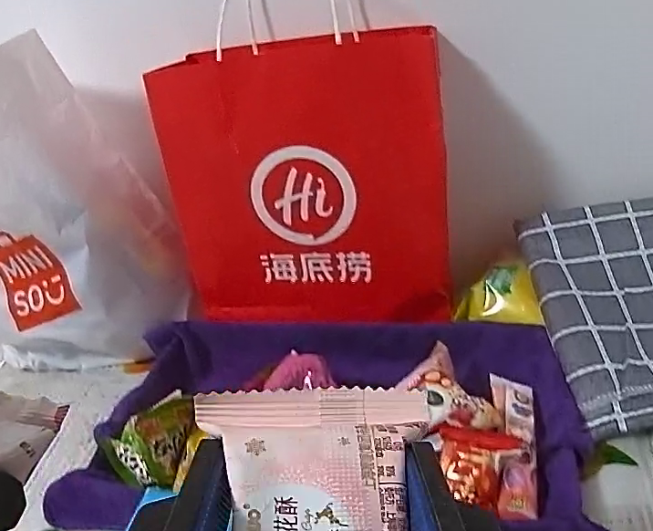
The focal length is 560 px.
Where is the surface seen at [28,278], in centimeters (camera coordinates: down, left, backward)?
(0.8, 28.6, -48.7)

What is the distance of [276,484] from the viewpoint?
10.4cm

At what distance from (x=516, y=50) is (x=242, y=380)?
386 millimetres

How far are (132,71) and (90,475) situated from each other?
0.380 m

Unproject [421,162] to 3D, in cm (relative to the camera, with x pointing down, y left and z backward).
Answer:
(-7.8, -7.2, -41.6)

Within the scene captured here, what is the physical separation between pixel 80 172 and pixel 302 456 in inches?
16.32

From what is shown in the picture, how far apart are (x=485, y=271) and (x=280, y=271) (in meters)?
0.190

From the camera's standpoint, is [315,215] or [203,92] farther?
[315,215]

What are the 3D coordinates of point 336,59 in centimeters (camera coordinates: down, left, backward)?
(-14.9, -0.7, -38.9)

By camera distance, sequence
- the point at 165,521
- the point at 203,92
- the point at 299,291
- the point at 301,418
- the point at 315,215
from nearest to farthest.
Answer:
the point at 165,521, the point at 301,418, the point at 203,92, the point at 315,215, the point at 299,291

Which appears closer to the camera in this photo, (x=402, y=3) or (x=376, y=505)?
(x=376, y=505)

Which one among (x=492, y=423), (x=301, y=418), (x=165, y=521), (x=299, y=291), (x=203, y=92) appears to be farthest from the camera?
(x=299, y=291)

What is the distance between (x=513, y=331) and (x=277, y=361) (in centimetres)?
20.7

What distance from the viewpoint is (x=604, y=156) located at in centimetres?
49.3

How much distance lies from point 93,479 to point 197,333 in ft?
0.625

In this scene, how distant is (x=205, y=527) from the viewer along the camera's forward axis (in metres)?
0.087

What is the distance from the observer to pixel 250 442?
0.111 metres

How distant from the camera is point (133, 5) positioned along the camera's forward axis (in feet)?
1.576

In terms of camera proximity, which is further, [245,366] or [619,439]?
[245,366]

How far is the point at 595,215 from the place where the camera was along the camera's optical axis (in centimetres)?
48.6

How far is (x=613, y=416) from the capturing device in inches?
13.86

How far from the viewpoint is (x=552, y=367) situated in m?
0.400

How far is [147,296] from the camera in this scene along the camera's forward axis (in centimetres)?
50.6
